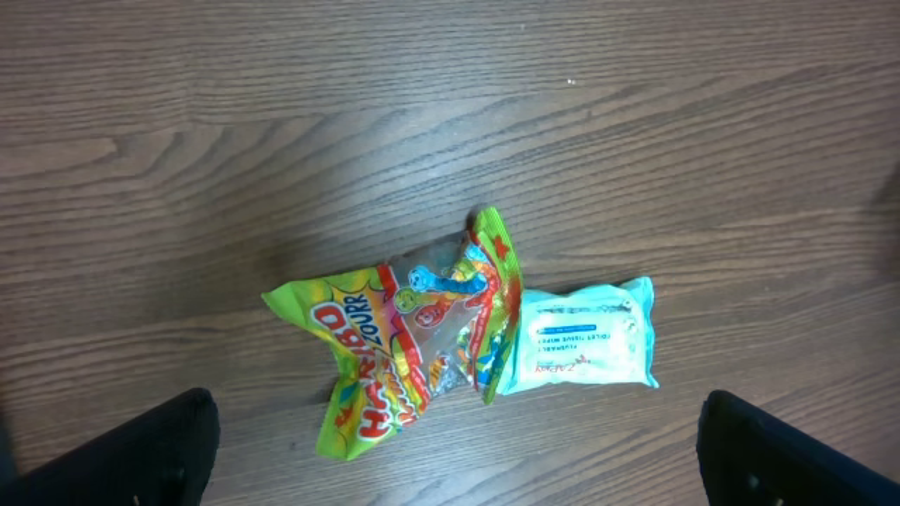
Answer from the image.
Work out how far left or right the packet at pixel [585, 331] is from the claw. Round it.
right 10 centimetres
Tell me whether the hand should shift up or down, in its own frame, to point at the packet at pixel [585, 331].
down
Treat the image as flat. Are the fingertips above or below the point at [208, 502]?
above
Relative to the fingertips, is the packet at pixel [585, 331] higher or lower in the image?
higher
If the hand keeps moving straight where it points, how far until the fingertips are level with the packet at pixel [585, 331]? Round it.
approx. 20 centimetres
